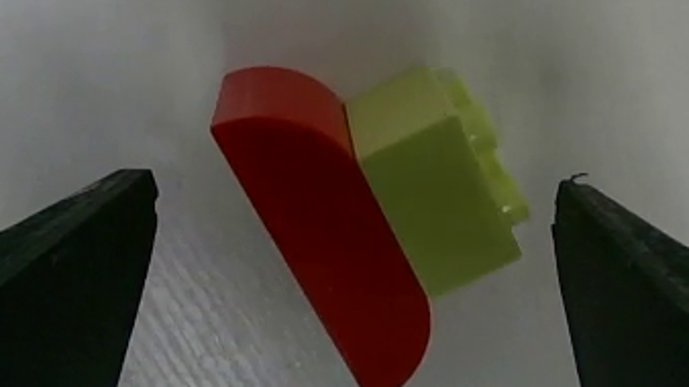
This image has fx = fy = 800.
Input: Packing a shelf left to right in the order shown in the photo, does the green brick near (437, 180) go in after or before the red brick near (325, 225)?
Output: after
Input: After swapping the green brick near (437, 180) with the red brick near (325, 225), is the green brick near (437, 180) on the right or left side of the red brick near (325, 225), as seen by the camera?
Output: left
